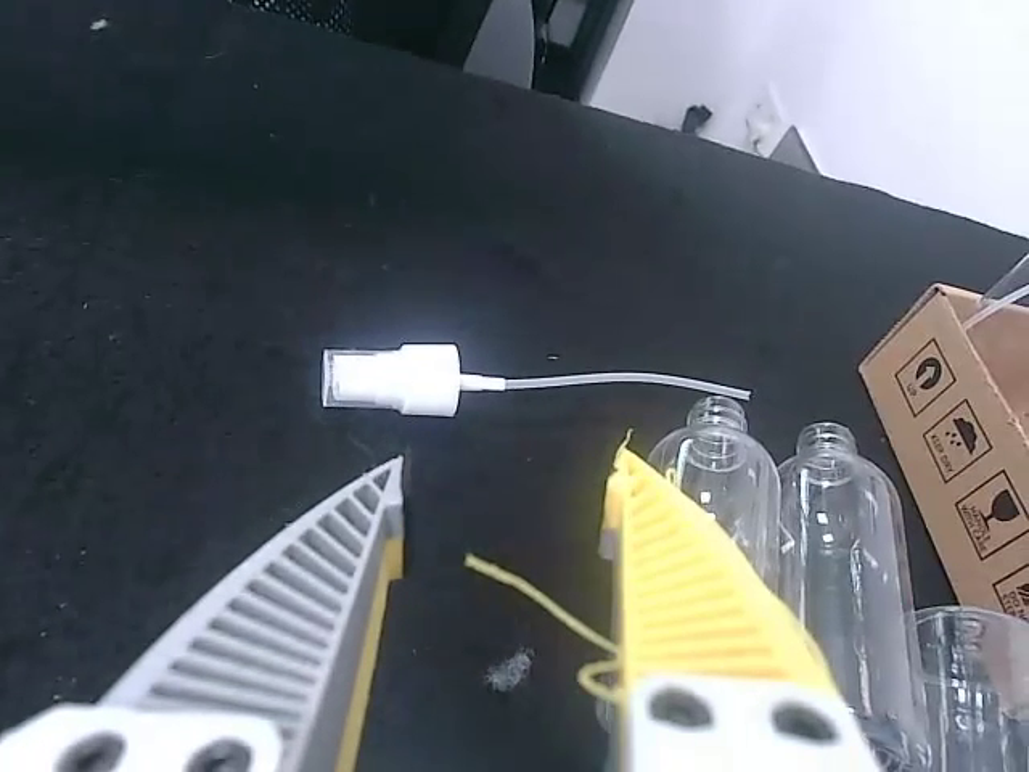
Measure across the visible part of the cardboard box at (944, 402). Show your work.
Actual span ~ 10.7 cm
Opposite edges: (944, 287), (944, 566)
Span in pixels = 566 - 287 = 279 px
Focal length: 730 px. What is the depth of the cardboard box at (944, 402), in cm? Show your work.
Depth = focal length * actual span / span in pixels = 730 * 10.7 / 279 = 28.0 cm
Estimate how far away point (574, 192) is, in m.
0.350
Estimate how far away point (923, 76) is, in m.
1.199
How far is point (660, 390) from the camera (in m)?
0.278
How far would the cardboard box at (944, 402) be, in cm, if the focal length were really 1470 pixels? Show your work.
Depth = focal length * actual span / span in pixels = 1470 * 10.7 / 279 = 56.4 cm
